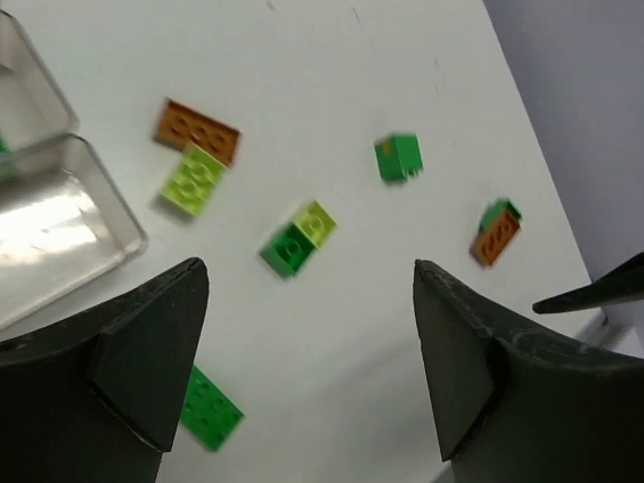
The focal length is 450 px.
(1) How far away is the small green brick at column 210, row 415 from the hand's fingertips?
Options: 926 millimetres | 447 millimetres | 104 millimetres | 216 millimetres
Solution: 216 millimetres
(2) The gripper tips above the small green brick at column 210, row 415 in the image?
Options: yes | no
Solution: yes
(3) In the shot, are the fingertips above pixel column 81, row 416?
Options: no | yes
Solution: yes
